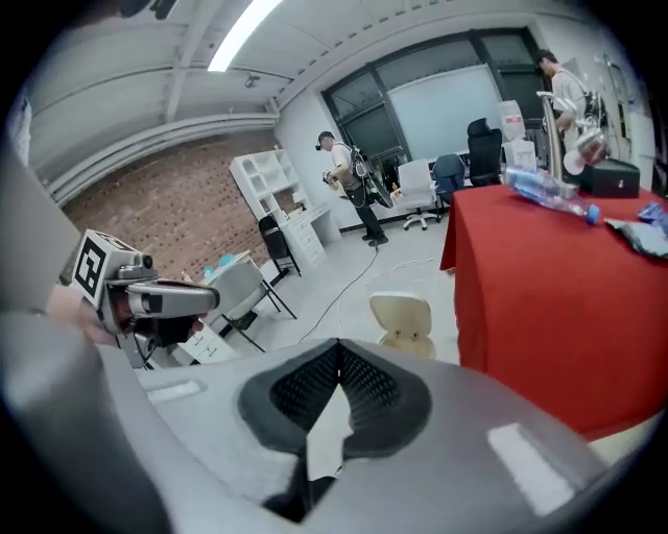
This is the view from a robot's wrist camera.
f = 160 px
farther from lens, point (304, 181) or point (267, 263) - Point (304, 181).
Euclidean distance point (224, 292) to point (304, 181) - 8.4 ft.
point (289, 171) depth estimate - 8.2 ft.
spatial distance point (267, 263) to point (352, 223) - 5.5 ft.
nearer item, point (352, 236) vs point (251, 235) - Point (251, 235).
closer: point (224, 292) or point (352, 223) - Point (224, 292).
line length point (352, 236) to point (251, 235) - 5.5 ft.
